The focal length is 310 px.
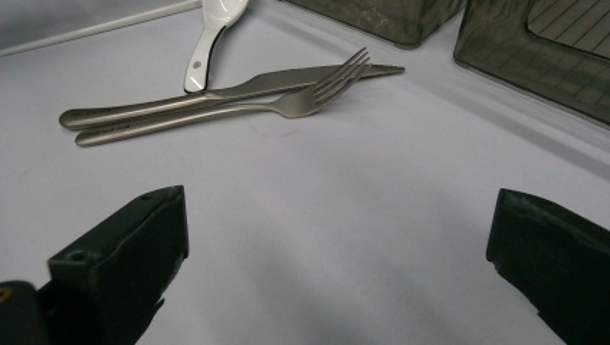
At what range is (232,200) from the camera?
16.0 centimetres

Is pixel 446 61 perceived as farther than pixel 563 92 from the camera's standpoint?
Yes

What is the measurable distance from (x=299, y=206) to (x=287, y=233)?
15 millimetres

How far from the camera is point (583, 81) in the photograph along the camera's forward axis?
15.2 centimetres

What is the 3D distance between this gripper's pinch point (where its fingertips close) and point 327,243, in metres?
0.037

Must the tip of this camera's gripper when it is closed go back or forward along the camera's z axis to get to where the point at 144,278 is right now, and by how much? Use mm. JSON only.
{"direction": "back", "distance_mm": 46}

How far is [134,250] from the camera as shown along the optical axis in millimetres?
63

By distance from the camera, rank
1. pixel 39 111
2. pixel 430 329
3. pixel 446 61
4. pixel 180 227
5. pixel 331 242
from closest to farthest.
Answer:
pixel 180 227 → pixel 430 329 → pixel 331 242 → pixel 446 61 → pixel 39 111

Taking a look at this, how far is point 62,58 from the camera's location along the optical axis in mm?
271

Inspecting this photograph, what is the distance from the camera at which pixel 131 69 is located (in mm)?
245

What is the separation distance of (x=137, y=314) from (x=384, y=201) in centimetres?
11.1

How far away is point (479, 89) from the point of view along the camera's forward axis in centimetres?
18.0

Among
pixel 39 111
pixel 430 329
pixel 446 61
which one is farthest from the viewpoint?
pixel 39 111

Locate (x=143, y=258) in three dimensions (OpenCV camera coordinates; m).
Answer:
(-0.034, 0.018, 0.066)

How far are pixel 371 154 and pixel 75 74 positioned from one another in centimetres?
24.9

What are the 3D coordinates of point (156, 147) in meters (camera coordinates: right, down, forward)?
(-0.091, -0.015, 0.190)

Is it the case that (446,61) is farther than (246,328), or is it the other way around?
(446,61)

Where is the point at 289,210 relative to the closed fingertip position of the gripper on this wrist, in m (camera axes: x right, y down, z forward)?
(-0.016, 0.012, 0.039)

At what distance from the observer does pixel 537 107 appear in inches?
6.56

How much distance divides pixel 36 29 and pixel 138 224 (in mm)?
370

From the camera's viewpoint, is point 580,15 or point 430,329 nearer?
point 430,329

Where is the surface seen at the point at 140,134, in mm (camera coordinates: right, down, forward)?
(-104, -24, 196)

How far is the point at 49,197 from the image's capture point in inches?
6.98

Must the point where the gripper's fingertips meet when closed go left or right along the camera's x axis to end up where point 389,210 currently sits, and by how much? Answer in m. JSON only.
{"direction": "right", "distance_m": 0.030}

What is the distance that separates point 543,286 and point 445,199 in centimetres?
7.6

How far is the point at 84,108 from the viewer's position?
0.696ft
